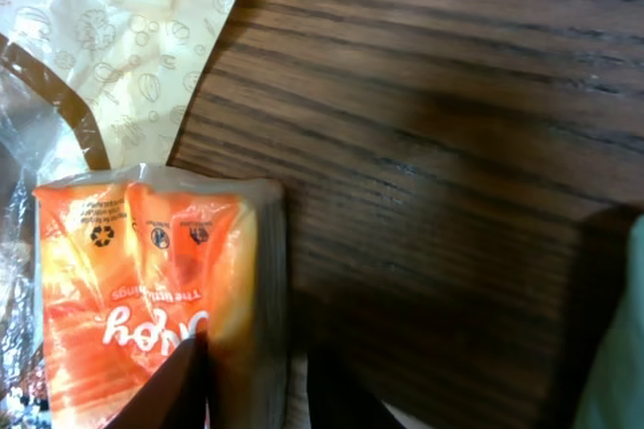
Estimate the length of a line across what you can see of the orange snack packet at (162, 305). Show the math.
Actual size ≈ 5.7 cm
Edge pixels: (43, 305), (286, 305)
Size in pixels = 286 - 43 = 243 px
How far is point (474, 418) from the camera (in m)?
0.09
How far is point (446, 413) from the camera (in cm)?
8.9
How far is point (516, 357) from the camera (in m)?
0.08
